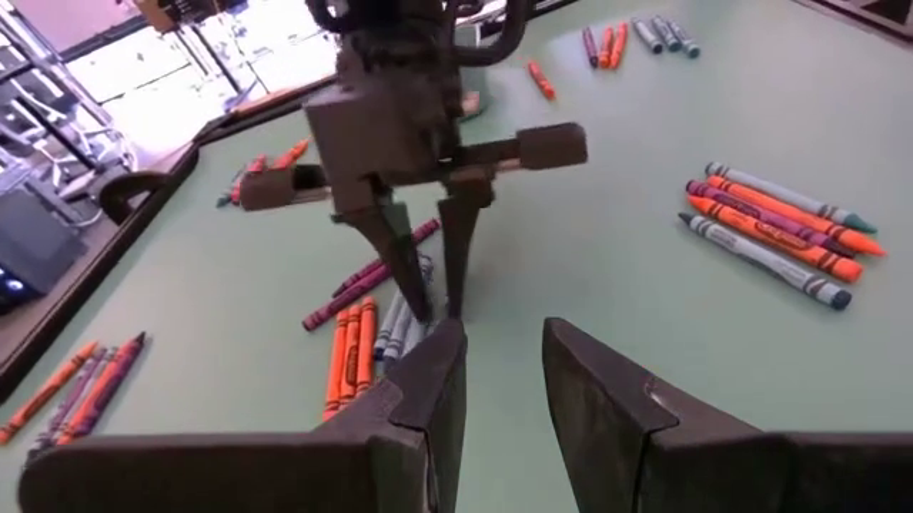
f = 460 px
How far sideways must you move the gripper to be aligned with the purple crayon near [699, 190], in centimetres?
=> 12.9 centimetres right
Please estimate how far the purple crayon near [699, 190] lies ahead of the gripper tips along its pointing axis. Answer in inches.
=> 6.8 inches
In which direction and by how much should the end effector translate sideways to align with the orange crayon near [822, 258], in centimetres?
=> 15.6 centimetres right
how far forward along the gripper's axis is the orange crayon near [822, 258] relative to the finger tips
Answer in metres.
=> 0.102 metres
